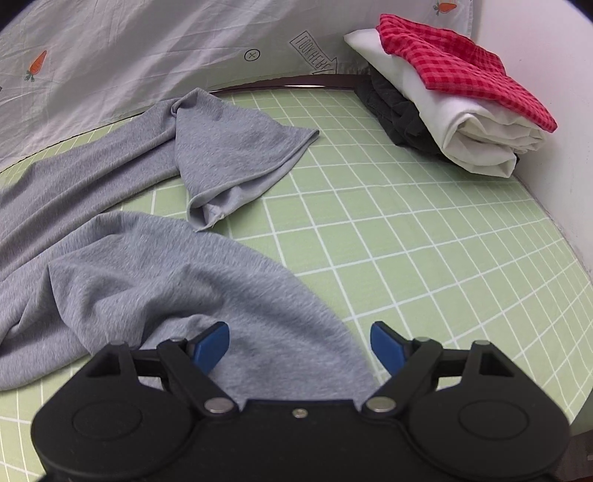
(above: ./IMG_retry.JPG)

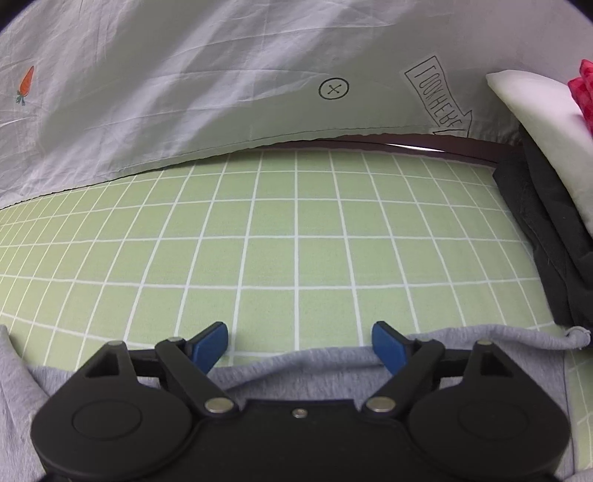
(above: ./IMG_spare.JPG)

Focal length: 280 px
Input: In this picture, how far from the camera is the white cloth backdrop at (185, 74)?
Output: It's roughly 21.1 centimeters from the lens.
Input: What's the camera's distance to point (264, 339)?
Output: The depth is 15.9 centimeters.
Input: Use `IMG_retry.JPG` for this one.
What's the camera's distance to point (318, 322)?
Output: I'd say 18.2 centimeters.
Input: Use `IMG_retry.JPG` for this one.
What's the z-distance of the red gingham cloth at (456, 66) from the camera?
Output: 22.2 centimeters or so.
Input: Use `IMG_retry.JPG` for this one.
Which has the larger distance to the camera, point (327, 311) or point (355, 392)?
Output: Point (327, 311) is the farther one.
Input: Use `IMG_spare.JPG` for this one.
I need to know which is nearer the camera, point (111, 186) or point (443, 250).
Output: The closer one is point (443, 250).
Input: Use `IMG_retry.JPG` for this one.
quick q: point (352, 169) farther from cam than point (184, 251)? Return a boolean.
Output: True
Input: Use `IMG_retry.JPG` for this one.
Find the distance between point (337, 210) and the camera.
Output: Roughly 27.1 centimeters.
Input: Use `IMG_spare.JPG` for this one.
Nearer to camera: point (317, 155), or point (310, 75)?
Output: Point (310, 75) is closest.
